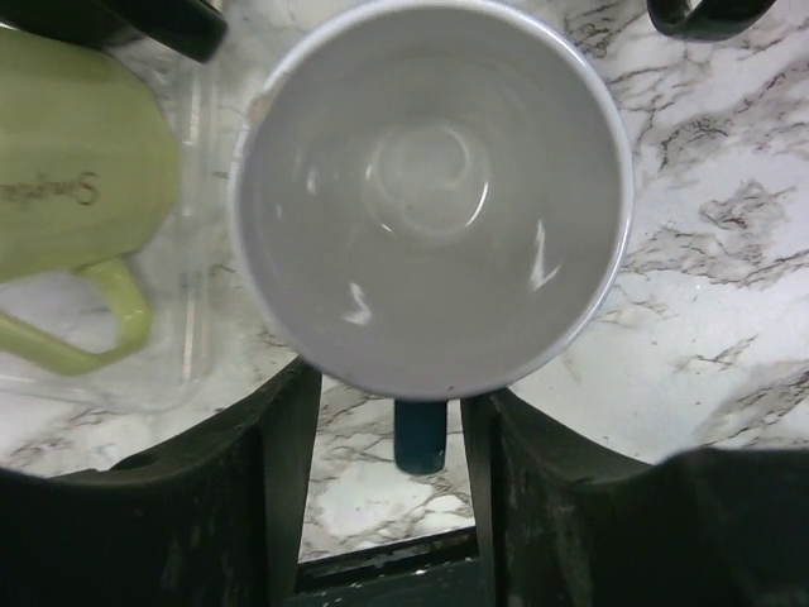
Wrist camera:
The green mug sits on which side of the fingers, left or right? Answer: Left
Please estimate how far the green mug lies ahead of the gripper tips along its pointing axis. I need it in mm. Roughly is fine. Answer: ~50 millimetres
